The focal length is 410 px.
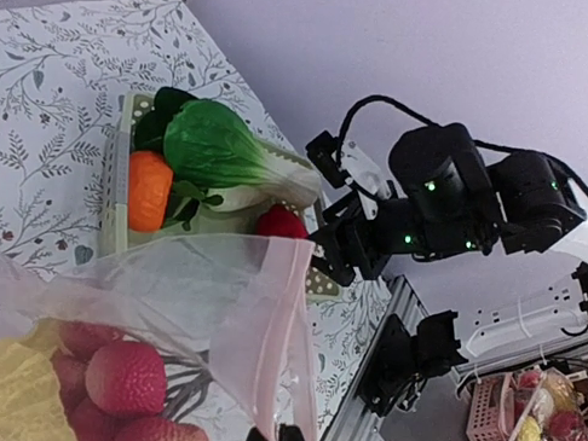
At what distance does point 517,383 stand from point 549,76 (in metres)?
0.629

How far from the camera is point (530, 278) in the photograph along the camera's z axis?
70.7 cm

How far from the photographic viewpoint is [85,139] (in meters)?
0.425

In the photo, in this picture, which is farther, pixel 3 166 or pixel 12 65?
pixel 12 65

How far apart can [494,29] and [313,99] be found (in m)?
0.342

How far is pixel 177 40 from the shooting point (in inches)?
24.60

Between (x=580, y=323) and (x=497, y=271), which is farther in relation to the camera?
(x=497, y=271)

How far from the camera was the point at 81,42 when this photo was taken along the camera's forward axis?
1.558 feet

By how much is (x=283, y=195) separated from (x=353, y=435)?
1.152 feet

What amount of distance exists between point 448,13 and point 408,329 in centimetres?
56.9

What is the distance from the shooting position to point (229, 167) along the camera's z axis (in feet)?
1.407

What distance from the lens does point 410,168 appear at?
0.308 metres

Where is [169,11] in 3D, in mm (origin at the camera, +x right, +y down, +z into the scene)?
(-216, -374, 647)

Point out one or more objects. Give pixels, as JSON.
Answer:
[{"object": "pinkish zipper strip", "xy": [295, 323]}]

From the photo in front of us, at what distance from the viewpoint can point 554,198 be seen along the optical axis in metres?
0.303

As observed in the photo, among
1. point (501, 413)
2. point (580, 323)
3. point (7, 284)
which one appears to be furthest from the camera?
point (501, 413)

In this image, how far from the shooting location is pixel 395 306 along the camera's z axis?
2.488ft

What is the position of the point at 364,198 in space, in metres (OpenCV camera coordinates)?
(0.069, -0.021, 0.396)
